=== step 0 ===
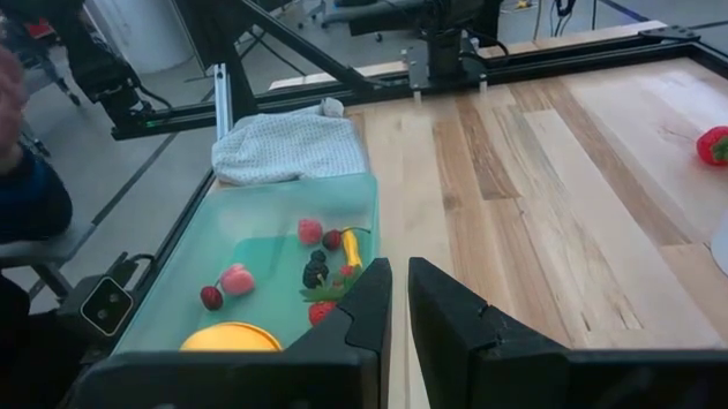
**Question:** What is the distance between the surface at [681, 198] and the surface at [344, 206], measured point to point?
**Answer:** 339 mm

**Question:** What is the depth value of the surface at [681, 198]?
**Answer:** 367 mm

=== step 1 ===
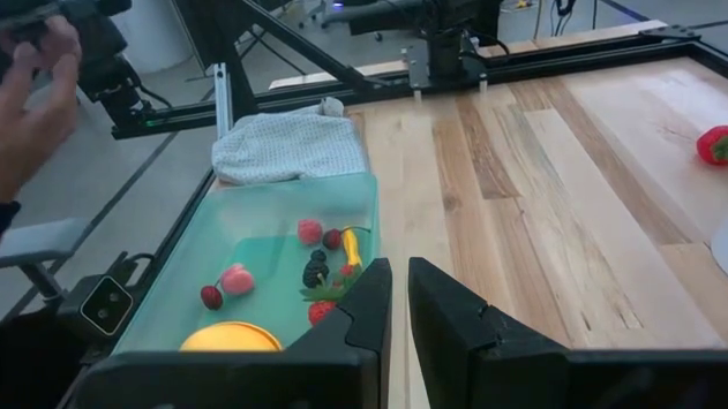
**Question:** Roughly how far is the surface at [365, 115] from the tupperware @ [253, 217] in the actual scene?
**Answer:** 288 mm

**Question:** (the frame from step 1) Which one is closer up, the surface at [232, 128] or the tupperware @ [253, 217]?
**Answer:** the tupperware @ [253, 217]

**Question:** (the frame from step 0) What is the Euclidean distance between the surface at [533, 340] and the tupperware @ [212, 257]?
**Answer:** 388 mm

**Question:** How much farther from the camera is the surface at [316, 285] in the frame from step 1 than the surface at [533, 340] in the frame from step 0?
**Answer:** 298 mm

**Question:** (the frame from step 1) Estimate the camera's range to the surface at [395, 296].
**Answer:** 340 mm

